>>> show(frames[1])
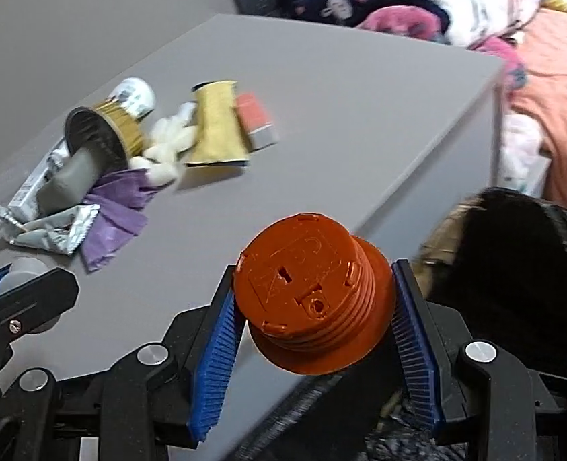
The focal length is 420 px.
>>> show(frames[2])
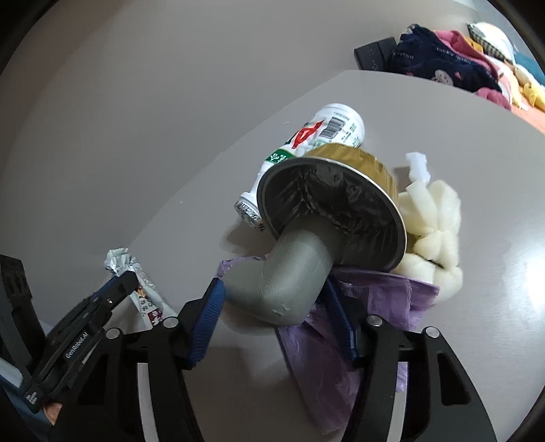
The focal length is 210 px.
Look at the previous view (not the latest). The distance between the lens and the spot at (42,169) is 37.9 cm.
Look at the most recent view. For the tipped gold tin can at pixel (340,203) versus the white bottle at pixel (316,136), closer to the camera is the tipped gold tin can.
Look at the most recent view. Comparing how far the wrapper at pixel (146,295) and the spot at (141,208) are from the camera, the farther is the spot at (141,208).
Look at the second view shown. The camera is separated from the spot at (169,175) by 30.0 cm.
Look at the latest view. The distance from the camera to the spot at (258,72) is 26.5 cm.
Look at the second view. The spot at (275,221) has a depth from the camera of 11.7 cm.
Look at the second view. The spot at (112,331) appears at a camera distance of 6.0 cm.
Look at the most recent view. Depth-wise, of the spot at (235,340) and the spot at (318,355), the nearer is the spot at (318,355).
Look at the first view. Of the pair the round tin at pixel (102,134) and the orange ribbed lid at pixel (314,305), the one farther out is the round tin.
